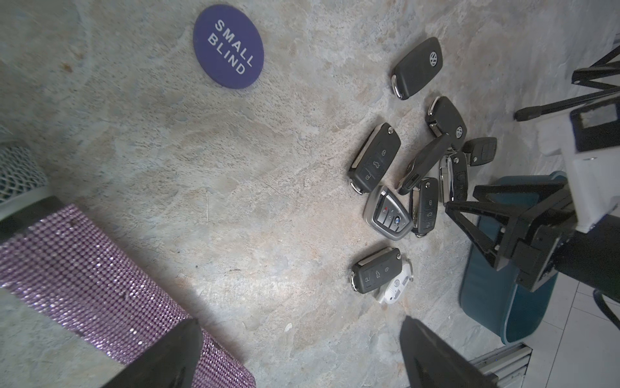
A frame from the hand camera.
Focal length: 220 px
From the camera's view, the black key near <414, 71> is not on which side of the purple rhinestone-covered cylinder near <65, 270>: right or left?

left

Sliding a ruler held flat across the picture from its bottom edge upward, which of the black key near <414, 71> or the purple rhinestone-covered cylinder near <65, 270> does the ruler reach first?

the purple rhinestone-covered cylinder

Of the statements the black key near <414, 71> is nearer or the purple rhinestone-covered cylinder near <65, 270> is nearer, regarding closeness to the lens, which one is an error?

the black key is nearer

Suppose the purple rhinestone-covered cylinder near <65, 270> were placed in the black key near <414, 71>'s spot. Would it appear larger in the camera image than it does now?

no

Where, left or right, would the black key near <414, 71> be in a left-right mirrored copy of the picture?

left

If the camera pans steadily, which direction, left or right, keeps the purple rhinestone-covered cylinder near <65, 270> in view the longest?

left

